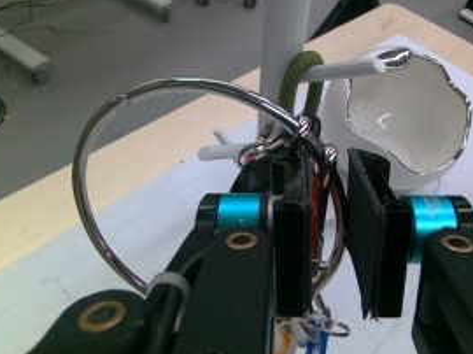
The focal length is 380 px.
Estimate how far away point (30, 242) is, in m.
0.320
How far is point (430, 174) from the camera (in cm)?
31.7
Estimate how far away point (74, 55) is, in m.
1.421
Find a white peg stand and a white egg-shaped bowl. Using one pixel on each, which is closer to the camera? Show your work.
White peg stand: pixel (288, 13), depth ≈ 16.1 cm
White egg-shaped bowl: pixel (407, 118), depth ≈ 38.4 cm
Depths: 16.1 < 38.4
Closer to the camera: white peg stand
